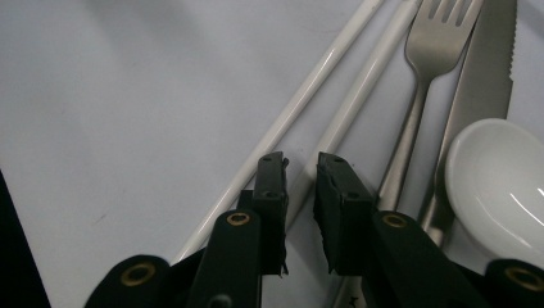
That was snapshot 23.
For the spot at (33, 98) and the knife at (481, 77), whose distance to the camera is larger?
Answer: spot at (33, 98)
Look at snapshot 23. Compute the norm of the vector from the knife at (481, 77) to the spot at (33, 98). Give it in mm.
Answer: 206
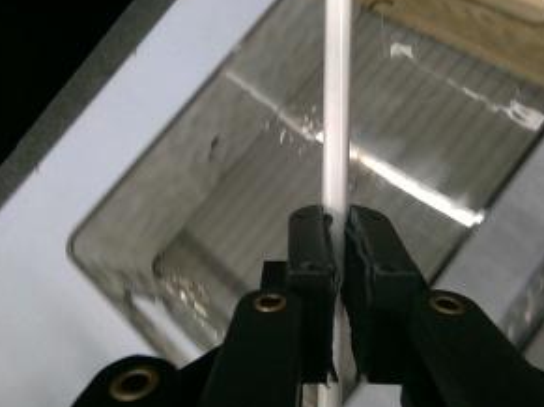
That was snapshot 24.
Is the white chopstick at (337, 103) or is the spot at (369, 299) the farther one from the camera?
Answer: white chopstick at (337, 103)
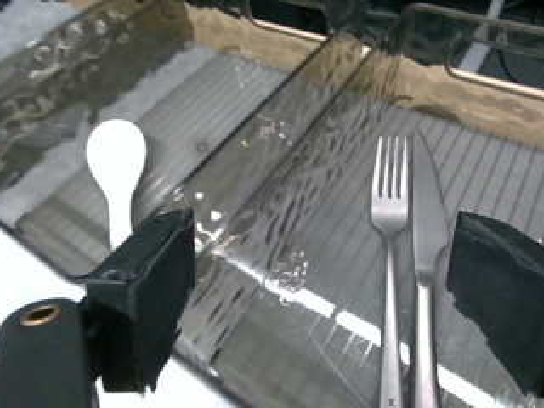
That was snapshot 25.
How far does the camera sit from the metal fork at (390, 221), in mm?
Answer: 232
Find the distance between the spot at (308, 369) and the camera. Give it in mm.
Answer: 190
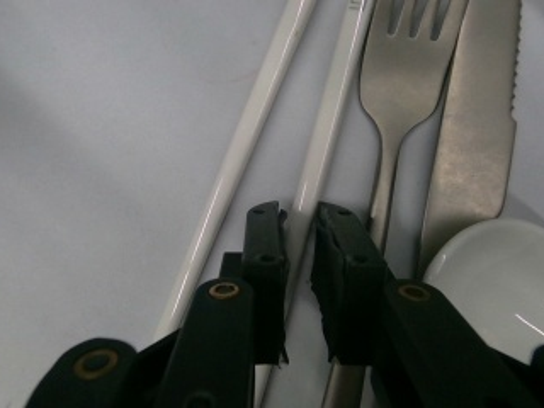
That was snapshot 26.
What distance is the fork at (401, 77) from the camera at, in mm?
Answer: 104
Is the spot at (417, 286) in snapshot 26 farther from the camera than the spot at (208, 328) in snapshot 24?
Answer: Nope
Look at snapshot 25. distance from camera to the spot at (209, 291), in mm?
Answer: 168
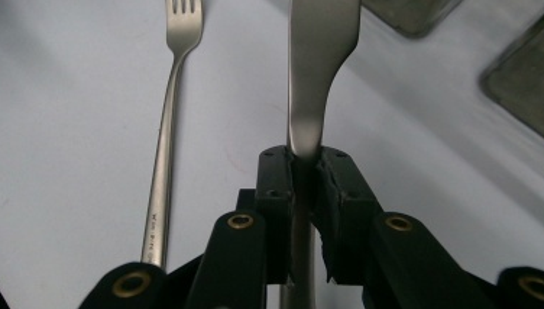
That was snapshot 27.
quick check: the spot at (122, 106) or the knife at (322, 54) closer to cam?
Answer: knife at (322, 54)
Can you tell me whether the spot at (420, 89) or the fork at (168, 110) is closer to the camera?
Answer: spot at (420, 89)
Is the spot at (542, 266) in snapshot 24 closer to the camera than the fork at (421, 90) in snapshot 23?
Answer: Nope
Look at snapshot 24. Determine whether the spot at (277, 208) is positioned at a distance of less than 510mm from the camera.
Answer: Yep
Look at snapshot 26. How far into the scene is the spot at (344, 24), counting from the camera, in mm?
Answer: 107
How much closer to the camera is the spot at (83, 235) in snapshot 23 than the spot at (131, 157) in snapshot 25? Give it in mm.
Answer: 158
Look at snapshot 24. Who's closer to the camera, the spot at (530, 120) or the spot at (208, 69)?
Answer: spot at (530, 120)
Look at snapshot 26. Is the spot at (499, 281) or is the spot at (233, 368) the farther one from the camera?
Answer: spot at (499, 281)
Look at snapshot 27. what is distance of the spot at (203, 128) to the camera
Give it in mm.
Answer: 177
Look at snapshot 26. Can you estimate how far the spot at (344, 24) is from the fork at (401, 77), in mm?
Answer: 23
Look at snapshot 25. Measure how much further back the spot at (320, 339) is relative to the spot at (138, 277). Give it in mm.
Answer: 133
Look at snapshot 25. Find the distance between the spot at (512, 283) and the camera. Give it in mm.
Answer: 73
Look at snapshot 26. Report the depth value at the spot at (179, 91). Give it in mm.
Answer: 111
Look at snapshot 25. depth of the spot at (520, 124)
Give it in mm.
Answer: 256
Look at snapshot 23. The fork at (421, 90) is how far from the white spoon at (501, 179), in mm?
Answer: 44
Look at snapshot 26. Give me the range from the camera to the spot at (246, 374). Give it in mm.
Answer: 47
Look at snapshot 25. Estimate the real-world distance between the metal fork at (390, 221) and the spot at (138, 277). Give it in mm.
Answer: 194
